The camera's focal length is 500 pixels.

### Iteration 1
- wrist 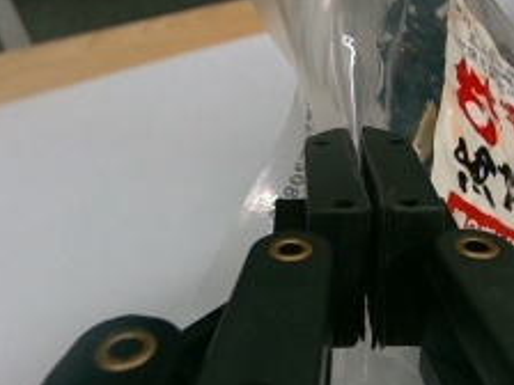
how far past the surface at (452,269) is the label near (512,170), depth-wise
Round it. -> 8 cm
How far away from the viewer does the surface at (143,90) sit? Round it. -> 31 cm
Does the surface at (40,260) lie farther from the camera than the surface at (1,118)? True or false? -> False

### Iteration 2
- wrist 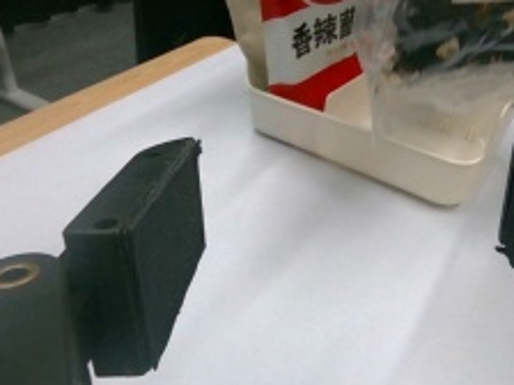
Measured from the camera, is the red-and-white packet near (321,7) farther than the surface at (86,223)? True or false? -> True
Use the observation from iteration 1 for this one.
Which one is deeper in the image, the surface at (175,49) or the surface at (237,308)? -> The surface at (175,49)
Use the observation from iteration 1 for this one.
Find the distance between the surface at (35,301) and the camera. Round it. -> 22 cm
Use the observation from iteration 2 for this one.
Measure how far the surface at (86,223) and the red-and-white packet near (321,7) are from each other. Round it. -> 38 cm
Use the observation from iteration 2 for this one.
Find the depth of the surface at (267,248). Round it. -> 36 cm
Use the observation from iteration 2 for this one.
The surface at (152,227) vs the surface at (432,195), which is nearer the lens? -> The surface at (152,227)
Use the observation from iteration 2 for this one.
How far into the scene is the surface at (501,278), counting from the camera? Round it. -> 34 cm
